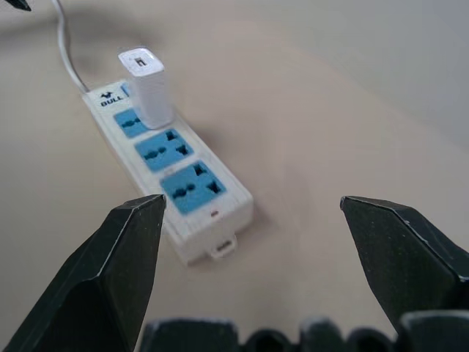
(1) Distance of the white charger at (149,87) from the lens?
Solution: 0.205 m
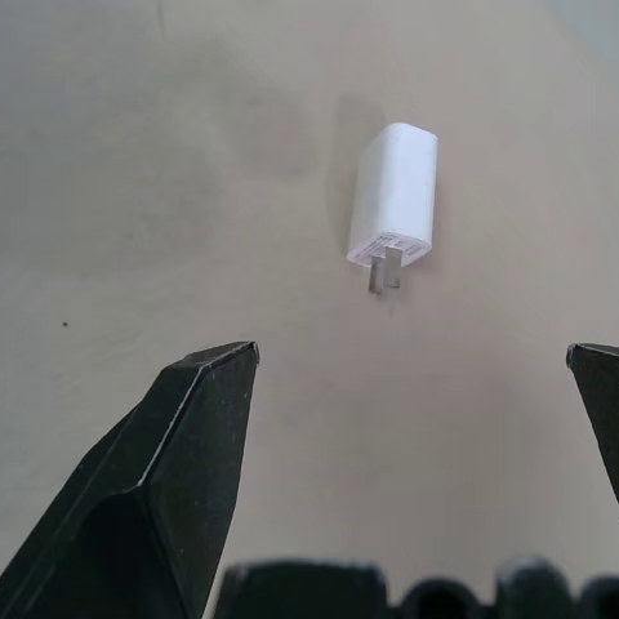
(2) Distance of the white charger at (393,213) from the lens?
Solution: 0.187 m
